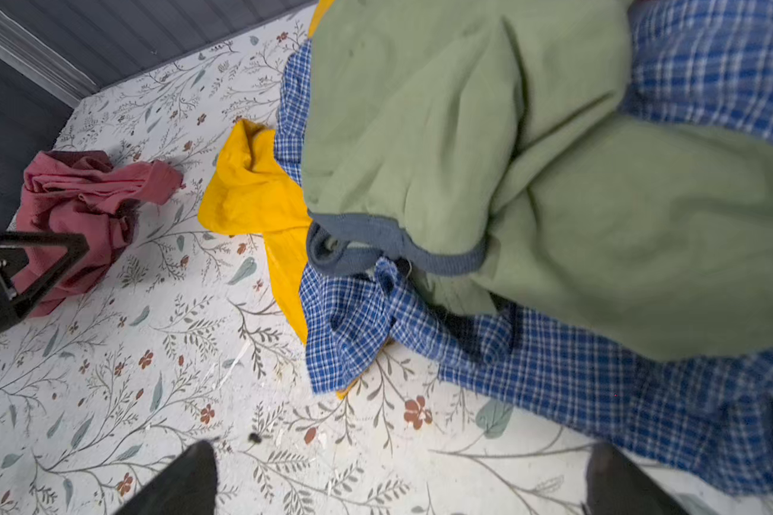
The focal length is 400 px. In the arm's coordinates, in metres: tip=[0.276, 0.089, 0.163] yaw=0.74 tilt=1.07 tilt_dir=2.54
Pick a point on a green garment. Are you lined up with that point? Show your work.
Green garment: pixel (662, 235)
Where the gripper would land if it went straight down: (510, 483)
Error right in the picture ≈ 0.079 m
Error up in the picture ≈ 0.063 m
Picture right, in the arm's axes = (cos(yaw), sin(yaw)) = (cos(0.74), sin(0.74)) = (0.738, 0.674)
Picture up, in the arm's axes = (-sin(yaw), cos(yaw)) = (-0.674, 0.738)
Move = error right × picture right + error up × picture up = 0.079 × (0.738, 0.674) + 0.063 × (-0.674, 0.738) = (0.016, 0.100) m
Goal = tip + move = (0.276, 0.089) + (0.016, 0.100) = (0.292, 0.189) m
Length of the move = √(0.016² + 0.100²) = 0.101 m
Lined up (within 0.02 m)? 0.101 ≥ 0.02, so no
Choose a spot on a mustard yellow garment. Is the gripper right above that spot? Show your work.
Mustard yellow garment: pixel (251, 201)
Where the gripper would land if it went straight down: (510, 483)
Error right in the picture ≈ -0.205 m
Error up in the picture ≈ 0.220 m
Picture right, in the arm's axes = (cos(yaw), sin(yaw)) = (cos(0.74), sin(0.74)) = (0.738, 0.674)
Picture up, in the arm's axes = (-sin(yaw), cos(yaw)) = (-0.674, 0.738)
Move = error right × picture right + error up × picture up = -0.205 × (0.738, 0.674) + 0.220 × (-0.674, 0.738) = (-0.300, 0.024) m
Goal = tip + move = (0.276, 0.089) + (-0.300, 0.024) = (-0.024, 0.113) m
Length of the move = √((-0.300)² + 0.024²) = 0.301 m
Lined up (within 0.02 m)? 0.301 ≥ 0.02, so no
